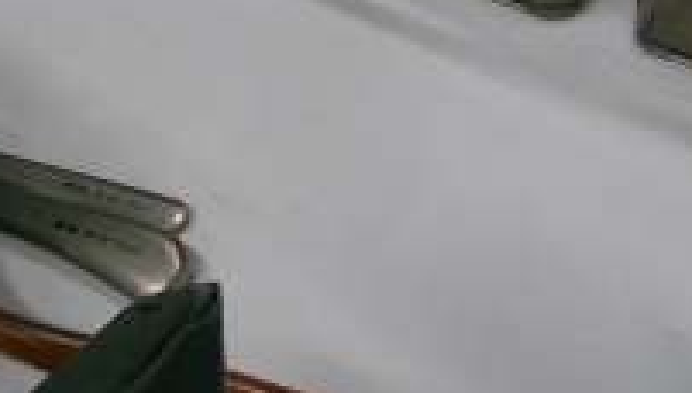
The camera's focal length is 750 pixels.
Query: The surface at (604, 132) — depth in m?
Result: It's 0.19 meters away.
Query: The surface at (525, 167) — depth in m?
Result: It's 0.19 meters away.
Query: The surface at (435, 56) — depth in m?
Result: It's 0.23 meters away.
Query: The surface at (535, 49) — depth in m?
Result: It's 0.22 meters away.
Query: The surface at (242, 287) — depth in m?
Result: It's 0.17 meters away.
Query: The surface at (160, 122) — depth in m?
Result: It's 0.23 meters away.
